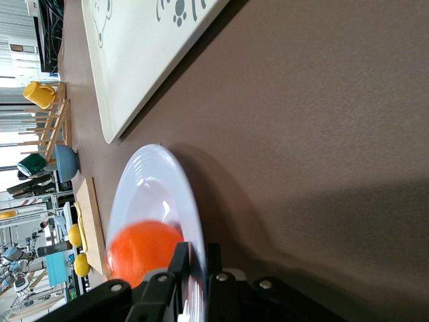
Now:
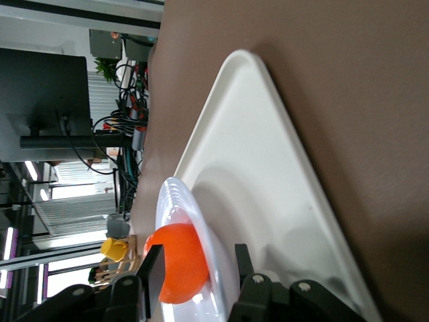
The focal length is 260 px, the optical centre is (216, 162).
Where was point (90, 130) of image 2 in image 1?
out of view
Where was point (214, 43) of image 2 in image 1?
out of view
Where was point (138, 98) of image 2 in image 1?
out of view
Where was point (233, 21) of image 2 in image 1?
out of view
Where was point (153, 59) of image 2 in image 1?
out of view
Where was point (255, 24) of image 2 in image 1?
out of view
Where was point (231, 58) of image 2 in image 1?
out of view
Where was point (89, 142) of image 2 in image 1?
out of view
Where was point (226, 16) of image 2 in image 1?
out of view
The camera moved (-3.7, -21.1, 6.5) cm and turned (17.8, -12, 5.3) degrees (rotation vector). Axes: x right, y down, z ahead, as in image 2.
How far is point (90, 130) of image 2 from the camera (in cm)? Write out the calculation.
Match in image 1: out of view, so can't triangulate
Depth: about 86.8 cm
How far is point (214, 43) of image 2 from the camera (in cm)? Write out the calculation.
Match in image 1: out of view, so can't triangulate
Depth: about 24.1 cm
